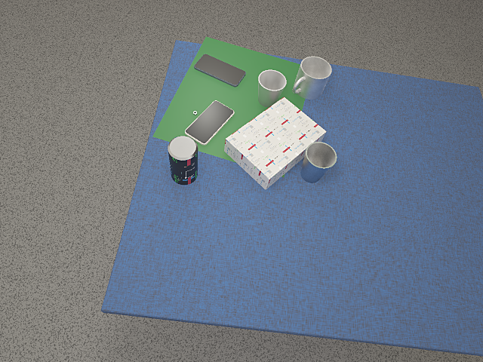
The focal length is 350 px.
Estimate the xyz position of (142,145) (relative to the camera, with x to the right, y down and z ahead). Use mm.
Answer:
(-458, -162, 1627)

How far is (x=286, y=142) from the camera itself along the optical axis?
899 millimetres

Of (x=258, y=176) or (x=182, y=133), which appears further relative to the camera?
(x=182, y=133)

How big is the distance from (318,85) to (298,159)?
0.245 meters

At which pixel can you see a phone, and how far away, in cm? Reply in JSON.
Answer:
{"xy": [219, 70], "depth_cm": 106.5}

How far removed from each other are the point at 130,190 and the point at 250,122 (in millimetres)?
799

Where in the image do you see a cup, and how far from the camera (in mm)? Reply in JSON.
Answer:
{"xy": [319, 158], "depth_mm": 908}

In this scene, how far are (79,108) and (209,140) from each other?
3.436 feet

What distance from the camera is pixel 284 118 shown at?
93.7 cm

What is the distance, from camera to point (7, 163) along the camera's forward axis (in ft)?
4.954

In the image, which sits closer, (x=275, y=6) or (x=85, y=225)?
(x=85, y=225)

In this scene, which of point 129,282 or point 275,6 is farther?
point 275,6

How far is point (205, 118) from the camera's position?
3.180 ft

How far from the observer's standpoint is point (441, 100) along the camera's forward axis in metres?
1.120

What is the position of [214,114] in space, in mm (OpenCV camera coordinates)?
(-74, -186, 981)

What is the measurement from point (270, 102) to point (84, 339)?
3.335 ft

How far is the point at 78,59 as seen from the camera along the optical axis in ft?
6.048

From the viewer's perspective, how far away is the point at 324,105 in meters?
1.055

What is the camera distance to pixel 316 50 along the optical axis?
208.3 cm
